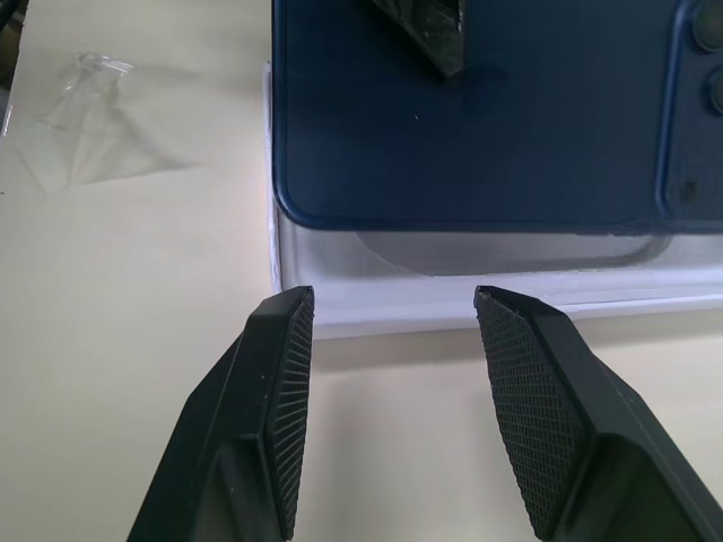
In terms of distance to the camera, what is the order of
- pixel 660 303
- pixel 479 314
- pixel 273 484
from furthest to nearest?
1. pixel 660 303
2. pixel 479 314
3. pixel 273 484

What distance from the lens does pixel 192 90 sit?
6.63 inches

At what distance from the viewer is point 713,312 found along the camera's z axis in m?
0.15

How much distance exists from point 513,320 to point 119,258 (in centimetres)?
12.0

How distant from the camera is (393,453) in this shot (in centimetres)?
12.3

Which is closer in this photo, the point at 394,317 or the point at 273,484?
the point at 273,484

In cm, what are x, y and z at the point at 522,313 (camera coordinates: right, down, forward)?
(3.0, 0.8, 7.9)

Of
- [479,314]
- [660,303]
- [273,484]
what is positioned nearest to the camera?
[273,484]

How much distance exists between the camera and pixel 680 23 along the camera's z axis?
0.449 ft

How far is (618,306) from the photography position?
150mm

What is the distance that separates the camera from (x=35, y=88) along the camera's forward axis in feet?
0.53

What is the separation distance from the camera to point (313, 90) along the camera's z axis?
12.6 centimetres

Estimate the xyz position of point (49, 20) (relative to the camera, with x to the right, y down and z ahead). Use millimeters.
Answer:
(-121, -99, 174)

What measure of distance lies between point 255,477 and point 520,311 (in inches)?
2.05

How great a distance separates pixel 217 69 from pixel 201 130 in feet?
0.10

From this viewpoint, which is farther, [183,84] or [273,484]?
[183,84]

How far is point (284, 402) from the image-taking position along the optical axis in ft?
0.22

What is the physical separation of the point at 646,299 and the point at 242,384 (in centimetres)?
14.6

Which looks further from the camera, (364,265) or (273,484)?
(364,265)

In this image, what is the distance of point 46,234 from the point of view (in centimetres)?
14.1

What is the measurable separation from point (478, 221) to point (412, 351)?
4.4 cm

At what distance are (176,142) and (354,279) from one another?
8.2 centimetres

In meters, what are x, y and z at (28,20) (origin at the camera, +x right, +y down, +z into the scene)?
(-0.128, -0.098, 0.173)
